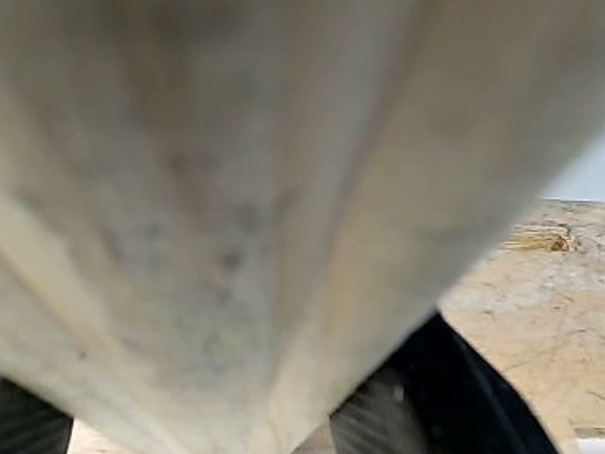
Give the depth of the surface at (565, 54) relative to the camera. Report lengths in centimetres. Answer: 5.0 centimetres
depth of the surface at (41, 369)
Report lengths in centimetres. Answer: 6.0 centimetres
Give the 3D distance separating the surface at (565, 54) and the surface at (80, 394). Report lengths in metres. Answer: 0.068 metres
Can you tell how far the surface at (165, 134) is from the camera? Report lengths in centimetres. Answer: 4.4 centimetres
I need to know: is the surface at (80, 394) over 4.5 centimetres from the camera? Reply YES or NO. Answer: YES
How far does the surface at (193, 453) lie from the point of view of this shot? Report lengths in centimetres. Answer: 8.4 centimetres
